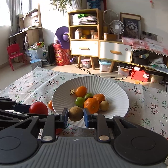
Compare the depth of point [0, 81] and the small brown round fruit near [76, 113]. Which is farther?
Point [0, 81] is more distant.
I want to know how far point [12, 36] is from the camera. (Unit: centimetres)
Looks like 149.0 cm.
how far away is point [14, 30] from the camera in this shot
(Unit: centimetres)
The camera is 160.8 cm from point [14, 30].
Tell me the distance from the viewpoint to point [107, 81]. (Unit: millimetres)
320 mm.
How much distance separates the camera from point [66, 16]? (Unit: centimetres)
That's 109.1 cm.
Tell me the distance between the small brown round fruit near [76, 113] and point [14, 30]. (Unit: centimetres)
Around 260.4 cm.
